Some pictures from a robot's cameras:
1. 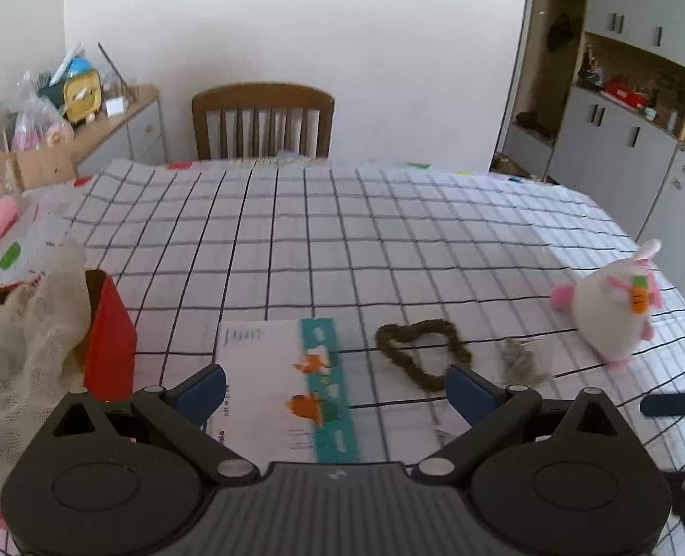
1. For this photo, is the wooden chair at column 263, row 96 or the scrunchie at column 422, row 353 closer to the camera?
the scrunchie
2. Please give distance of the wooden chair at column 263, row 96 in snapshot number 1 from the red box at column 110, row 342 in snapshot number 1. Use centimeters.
about 94.0 cm
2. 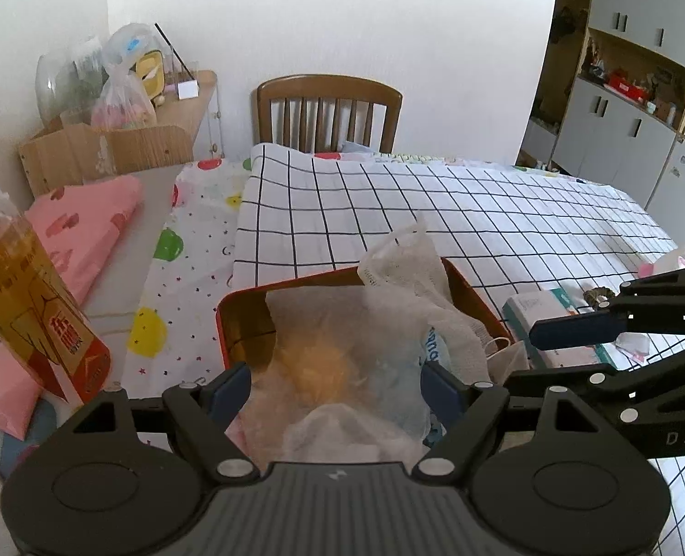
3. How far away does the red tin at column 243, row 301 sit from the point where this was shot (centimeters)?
about 22.6 cm
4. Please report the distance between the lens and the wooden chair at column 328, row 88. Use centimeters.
about 94.7 cm
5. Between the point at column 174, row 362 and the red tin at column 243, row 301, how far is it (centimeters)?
about 8.6 cm
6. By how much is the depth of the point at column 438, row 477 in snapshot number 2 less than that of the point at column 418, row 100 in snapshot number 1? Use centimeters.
103.9 cm
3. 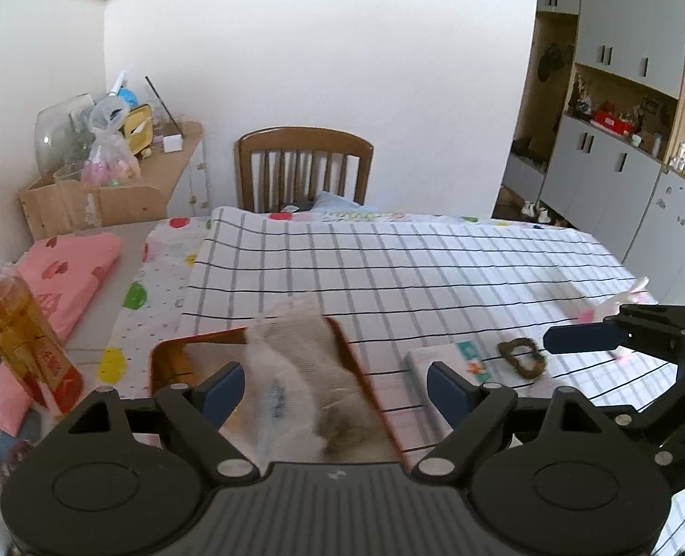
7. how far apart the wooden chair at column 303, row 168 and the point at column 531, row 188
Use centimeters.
about 235.3 cm
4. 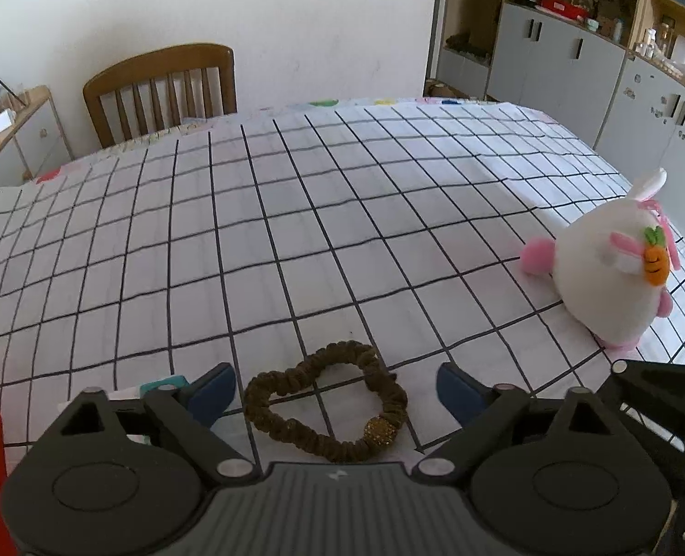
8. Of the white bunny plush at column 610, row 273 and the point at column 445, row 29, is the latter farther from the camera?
yep
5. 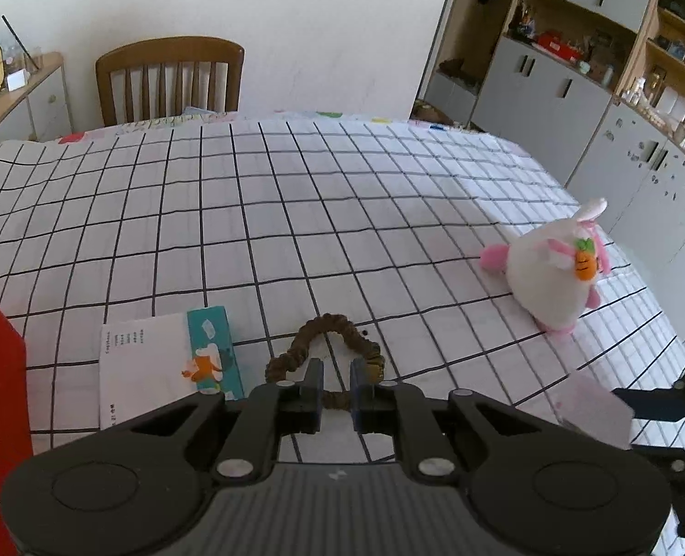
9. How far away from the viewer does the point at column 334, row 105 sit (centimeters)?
about 114.7 cm
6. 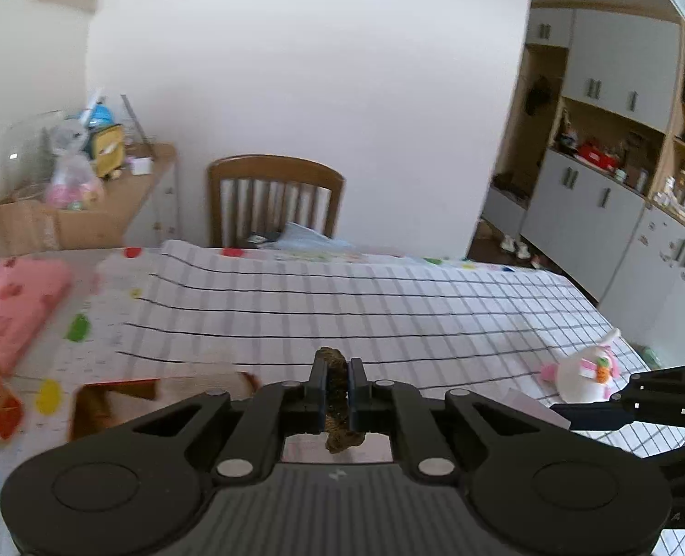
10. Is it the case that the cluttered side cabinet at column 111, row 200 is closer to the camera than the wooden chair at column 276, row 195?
yep
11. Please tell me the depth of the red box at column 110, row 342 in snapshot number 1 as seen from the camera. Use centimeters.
about 18.4 cm
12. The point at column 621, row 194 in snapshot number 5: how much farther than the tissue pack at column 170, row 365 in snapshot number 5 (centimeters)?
about 125.7 cm
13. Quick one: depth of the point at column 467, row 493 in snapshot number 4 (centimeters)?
about 4.8 cm
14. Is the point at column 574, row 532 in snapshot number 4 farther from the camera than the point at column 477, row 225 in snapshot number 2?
nope
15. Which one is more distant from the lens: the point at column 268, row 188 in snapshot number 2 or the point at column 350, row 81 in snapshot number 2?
the point at column 350, row 81 in snapshot number 2
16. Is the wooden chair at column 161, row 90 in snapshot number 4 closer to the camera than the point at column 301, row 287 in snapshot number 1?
nope
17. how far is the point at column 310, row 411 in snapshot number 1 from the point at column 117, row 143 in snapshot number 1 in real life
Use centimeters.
about 78.6 cm
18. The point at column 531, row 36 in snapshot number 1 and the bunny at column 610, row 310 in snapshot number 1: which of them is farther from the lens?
the point at column 531, row 36 in snapshot number 1
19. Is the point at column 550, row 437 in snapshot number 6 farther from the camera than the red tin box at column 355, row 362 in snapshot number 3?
nope
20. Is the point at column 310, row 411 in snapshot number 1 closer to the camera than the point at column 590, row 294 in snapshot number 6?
yep
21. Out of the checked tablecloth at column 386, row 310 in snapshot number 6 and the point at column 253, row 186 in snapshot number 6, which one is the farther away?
the point at column 253, row 186 in snapshot number 6
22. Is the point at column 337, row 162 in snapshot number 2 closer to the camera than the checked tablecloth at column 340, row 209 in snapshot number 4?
nope
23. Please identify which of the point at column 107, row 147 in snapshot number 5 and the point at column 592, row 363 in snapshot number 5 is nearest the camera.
the point at column 592, row 363 in snapshot number 5
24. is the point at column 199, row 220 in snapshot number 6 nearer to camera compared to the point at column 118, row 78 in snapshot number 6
nope
